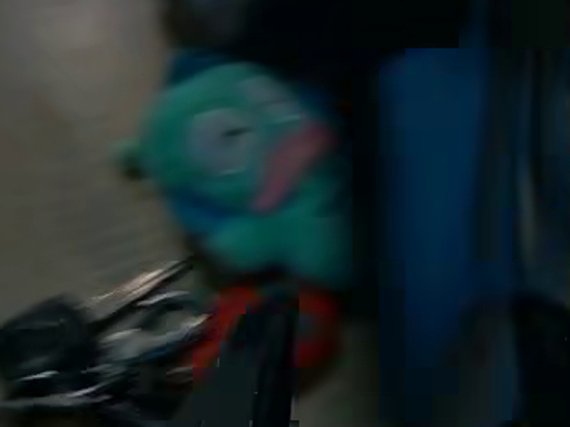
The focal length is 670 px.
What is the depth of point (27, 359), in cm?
21.8
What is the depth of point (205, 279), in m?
0.252
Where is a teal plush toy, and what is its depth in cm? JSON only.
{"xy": [236, 143], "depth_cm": 23.6}
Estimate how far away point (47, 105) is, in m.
0.303
